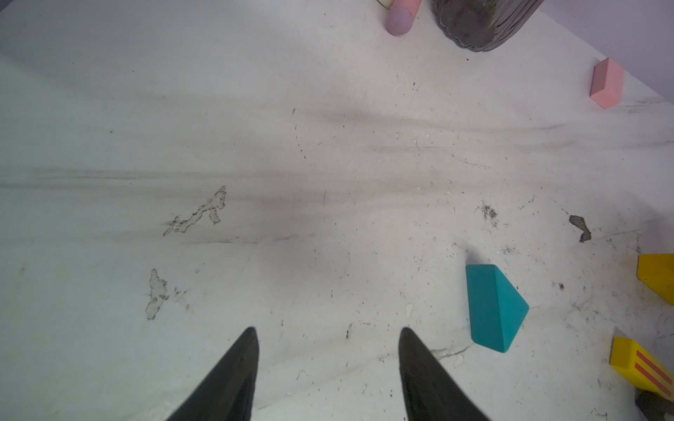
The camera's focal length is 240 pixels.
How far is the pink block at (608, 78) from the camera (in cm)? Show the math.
Actual size ≈ 6.5 cm
Edge pixels: (604, 108), (611, 58)
Size in pixels = √((611 − 604)² + (108 − 58)²) = 50 px
Depth = focal length × actual size ÷ size in pixels = 240 × 6.5 ÷ 50 = 31.2 cm
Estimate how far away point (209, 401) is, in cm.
6.2
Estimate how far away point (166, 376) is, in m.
0.142
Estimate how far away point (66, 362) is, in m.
0.132
